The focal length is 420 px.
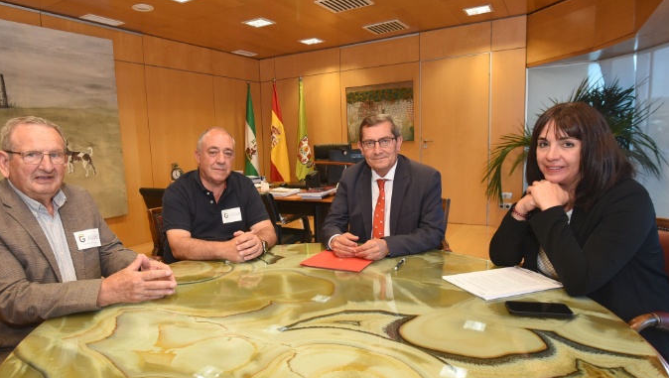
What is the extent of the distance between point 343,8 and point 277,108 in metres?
2.57

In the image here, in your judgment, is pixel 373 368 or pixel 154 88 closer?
pixel 373 368

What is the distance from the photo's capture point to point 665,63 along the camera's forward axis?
15.4ft

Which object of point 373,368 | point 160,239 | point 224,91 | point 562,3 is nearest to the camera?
point 373,368

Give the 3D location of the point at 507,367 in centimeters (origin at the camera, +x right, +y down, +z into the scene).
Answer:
(36, 37, 90)

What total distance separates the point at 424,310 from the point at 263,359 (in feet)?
1.64

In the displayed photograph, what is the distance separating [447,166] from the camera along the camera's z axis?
6.59 meters

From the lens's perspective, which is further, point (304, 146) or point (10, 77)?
point (304, 146)

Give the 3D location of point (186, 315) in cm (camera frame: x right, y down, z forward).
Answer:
(-44, 37, 119)

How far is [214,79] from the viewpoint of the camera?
6.91 metres

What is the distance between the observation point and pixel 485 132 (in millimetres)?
6324

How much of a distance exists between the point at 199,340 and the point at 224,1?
441 centimetres

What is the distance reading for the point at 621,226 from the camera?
1.43 m

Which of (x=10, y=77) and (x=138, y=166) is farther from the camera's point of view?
(x=138, y=166)

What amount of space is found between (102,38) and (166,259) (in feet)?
13.7

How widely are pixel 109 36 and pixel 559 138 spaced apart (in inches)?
219

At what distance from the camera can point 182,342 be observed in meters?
1.02

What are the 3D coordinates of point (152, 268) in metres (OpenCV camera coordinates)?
(-0.65, 0.28, 1.43)

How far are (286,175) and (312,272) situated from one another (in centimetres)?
603

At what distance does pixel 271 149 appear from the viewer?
751cm

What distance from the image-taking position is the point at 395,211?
7.35 ft

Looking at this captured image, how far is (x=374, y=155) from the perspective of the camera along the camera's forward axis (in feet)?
7.46

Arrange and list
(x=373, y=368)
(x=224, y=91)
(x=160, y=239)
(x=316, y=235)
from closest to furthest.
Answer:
(x=373, y=368), (x=160, y=239), (x=316, y=235), (x=224, y=91)
